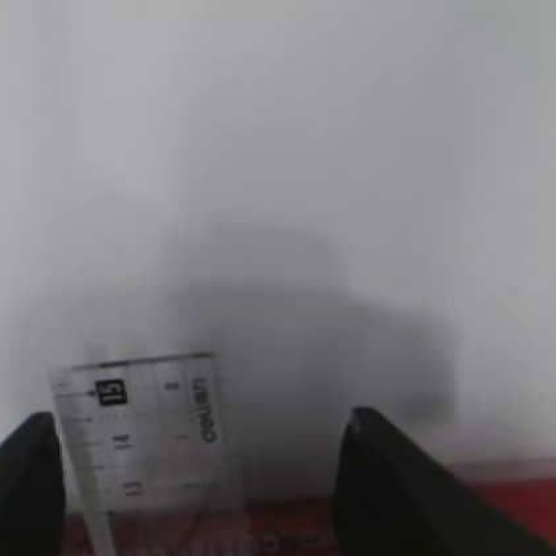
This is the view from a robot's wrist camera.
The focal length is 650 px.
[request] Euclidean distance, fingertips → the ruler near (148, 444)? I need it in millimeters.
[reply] Approximately 11mm.
